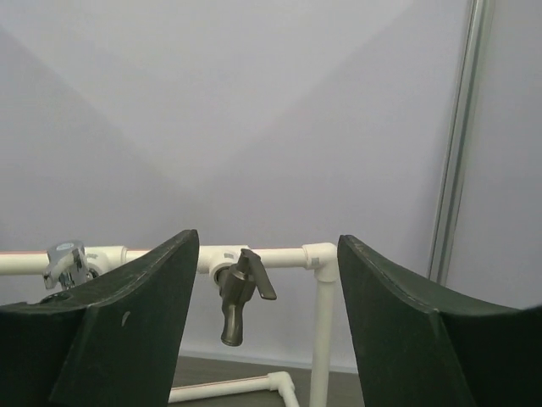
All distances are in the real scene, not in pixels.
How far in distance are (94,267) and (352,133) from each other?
52.7cm

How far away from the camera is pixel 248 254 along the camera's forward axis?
30.2cm

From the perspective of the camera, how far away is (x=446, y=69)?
25.21 inches

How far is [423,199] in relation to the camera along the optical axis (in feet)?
2.294

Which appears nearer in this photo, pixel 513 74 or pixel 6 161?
pixel 513 74

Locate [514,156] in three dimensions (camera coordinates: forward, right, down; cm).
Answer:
(50.8, 37.5, -7.2)

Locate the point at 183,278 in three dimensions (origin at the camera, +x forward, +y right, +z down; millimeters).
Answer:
(133, -36, 30)

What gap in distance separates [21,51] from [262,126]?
0.545 m

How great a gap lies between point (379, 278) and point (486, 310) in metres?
0.031

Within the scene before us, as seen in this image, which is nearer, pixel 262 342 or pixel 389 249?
pixel 389 249

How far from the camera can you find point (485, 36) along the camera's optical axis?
59.1cm

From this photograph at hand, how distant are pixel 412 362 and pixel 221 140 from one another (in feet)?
2.218

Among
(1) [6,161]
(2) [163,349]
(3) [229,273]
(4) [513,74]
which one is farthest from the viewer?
(1) [6,161]

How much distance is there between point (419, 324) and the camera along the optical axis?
68 mm

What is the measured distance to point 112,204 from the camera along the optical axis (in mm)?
765

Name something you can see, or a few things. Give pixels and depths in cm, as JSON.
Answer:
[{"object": "dark faucet", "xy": [238, 297], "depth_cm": 29.7}, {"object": "chrome faucet", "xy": [64, 262], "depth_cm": 29.1}]

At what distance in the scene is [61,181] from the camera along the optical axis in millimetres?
765

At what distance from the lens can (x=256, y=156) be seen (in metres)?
0.710
